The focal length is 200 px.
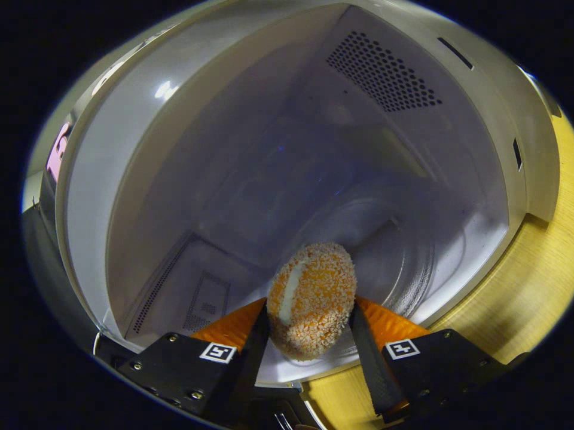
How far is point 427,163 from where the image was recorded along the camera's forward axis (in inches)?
4.14

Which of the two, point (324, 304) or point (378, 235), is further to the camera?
point (378, 235)

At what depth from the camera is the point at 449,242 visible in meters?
0.107

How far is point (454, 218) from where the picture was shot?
4.41 inches

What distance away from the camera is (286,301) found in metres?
0.103

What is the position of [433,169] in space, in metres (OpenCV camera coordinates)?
(0.104, -0.039, 0.104)

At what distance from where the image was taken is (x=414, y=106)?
0.066m

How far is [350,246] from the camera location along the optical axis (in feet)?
0.658

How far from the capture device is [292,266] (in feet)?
0.375

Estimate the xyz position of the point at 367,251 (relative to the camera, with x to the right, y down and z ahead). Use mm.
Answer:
(80, 42, 176)

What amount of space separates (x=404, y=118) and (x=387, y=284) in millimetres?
142

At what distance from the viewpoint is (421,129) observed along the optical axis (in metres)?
0.079

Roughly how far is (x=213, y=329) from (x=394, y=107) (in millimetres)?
176

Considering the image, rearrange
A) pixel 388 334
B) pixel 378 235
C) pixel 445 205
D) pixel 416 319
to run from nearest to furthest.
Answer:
pixel 388 334 → pixel 416 319 → pixel 445 205 → pixel 378 235

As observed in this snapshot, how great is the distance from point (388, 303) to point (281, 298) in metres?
0.088

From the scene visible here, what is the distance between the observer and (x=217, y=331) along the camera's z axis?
82 mm

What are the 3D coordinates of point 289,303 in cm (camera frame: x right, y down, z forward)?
(0.0, 5.8, 10.1)

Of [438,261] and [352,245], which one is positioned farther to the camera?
[352,245]

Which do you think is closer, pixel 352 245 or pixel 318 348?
pixel 318 348

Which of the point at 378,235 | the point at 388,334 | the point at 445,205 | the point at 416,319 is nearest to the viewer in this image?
the point at 388,334

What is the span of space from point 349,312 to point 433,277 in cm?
7.1

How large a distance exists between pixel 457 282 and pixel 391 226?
9.5 cm

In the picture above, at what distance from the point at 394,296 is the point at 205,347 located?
0.137 meters
